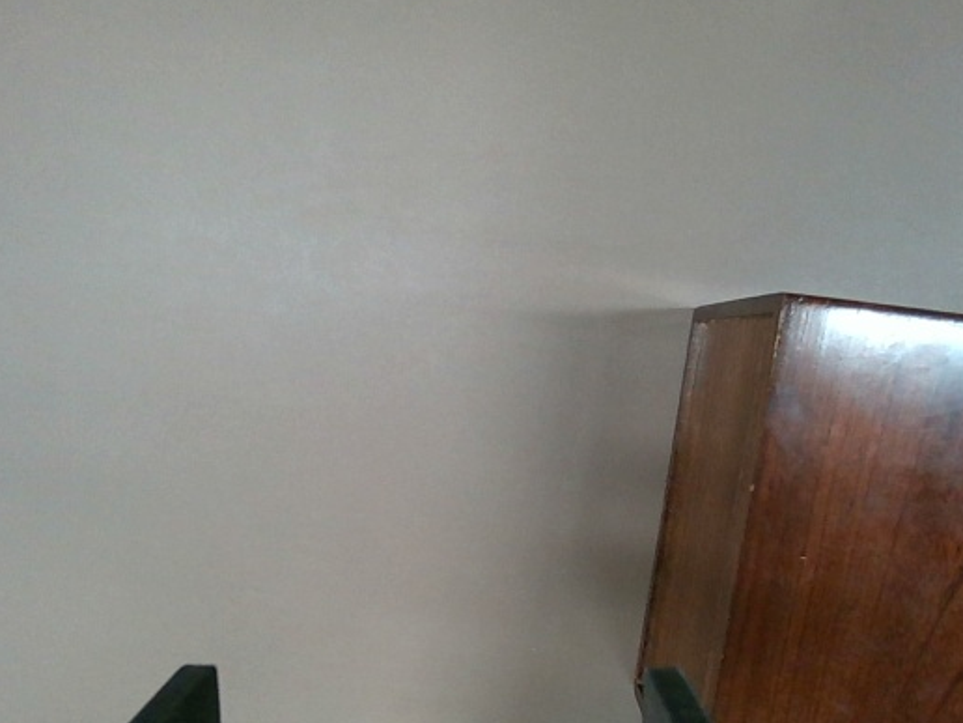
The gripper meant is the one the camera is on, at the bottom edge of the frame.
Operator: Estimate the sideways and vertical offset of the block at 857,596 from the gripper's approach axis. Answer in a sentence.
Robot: Go 23.6 centimetres right and 5.8 centimetres down.
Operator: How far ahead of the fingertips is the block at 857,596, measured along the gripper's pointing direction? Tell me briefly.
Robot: 25.8 centimetres more.
